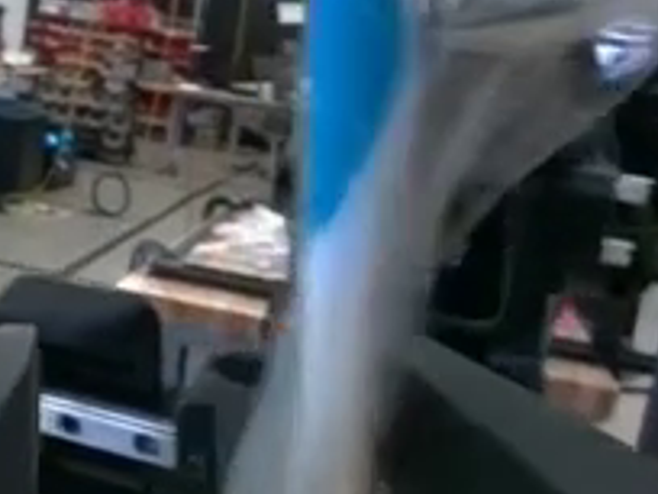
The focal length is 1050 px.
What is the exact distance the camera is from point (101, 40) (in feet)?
18.446

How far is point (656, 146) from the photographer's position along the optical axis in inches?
12.87

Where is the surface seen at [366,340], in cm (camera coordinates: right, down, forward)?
(0.3, 0.8, 9.1)

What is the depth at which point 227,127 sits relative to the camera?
19.222ft

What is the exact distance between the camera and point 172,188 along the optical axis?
5888 millimetres

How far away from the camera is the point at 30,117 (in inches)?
217.37

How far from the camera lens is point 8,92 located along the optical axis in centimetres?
554.7

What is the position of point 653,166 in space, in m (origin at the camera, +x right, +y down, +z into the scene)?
(0.091, -0.024, 0.323)

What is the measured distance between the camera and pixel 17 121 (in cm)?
550.4

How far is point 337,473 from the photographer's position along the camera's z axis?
0.100 meters

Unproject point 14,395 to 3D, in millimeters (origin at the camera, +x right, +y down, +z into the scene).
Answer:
(-27, 13, 87)

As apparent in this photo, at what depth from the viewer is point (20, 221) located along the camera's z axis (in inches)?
215.63

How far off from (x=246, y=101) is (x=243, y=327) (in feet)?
14.195

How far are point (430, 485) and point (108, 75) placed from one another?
579.1 cm
